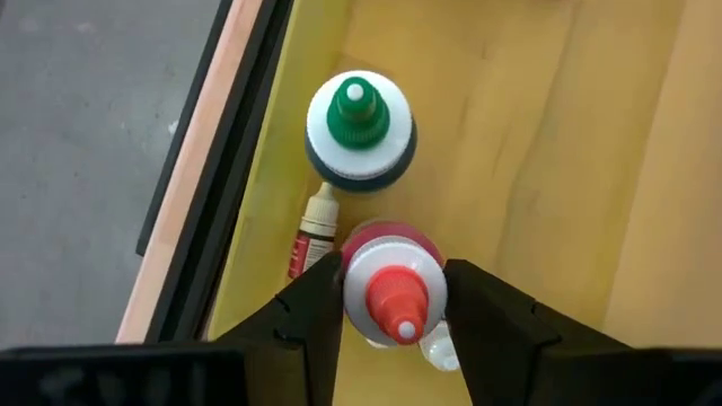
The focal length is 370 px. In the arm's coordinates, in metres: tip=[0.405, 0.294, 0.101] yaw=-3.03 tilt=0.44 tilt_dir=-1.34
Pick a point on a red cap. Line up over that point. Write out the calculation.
Red cap: at (393, 296)
Going straight down, the gripper lands at: (397, 270)
Offset right in the image: about -0.001 m
Offset up in the image: about -0.004 m
Image right, in the arm's axes = (cos(yaw), sin(yaw)) = (cos(-3.03), sin(-3.03)) = (-0.994, -0.111)
Image up, in the arm's axes = (-sin(yaw), cos(yaw)) = (0.111, -0.994)
Move = offset right * image right + offset up * image up = -0.001 * (-0.994, -0.111) + (-0.004) * (0.111, -0.994) = (0.001, 0.004) m
Goal = tip + move = (0.405, 0.294) + (0.001, 0.004) = (0.406, 0.298) m
Length of the move = sqrt(0.001^2 + 0.004^2) = 0.004 m
Lined up already (within 0.02 m)? 0.004 < 0.02, so yes
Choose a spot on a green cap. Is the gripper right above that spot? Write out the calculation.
Green cap: at (361, 124)
Going straight down, the gripper lands at: (397, 270)
Offset right in the image: about -0.008 m
Offset up in the image: about 0.035 m
Image right, in the arm's axes = (cos(yaw), sin(yaw)) = (cos(-3.03), sin(-3.03)) = (-0.994, -0.111)
Image up, in the arm's axes = (-sin(yaw), cos(yaw)) = (0.111, -0.994)
Move = offset right * image right + offset up * image up = -0.008 * (-0.994, -0.111) + 0.035 * (0.111, -0.994) = (0.012, -0.034) m
Goal = tip + move = (0.405, 0.294) + (0.012, -0.034) = (0.417, 0.260) m
Length of the move = sqrt(0.012^2 + (-0.034)^2) = 0.036 m
Lined up (within 0.02 m)? 0.036 >= 0.02, so no
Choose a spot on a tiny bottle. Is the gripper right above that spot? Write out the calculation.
Tiny bottle: at (313, 230)
Going straight down, the gripper lands at: (397, 270)
Offset right in the image: about -0.038 m
Offset up in the image: about 0.014 m
Image right, in the arm's axes = (cos(yaw), sin(yaw)) = (cos(-3.03), sin(-3.03)) = (-0.994, -0.111)
Image up, in the arm's axes = (-sin(yaw), cos(yaw)) = (0.111, -0.994)
Move = offset right * image right + offset up * image up = -0.038 * (-0.994, -0.111) + 0.014 * (0.111, -0.994) = (0.039, -0.010) m
Goal = tip + move = (0.405, 0.294) + (0.039, -0.010) = (0.444, 0.284) m
Length of the move = sqrt(0.039^2 + (-0.010)^2) = 0.040 m
Lined up (within 0.02 m)? 0.040 >= 0.02, so no
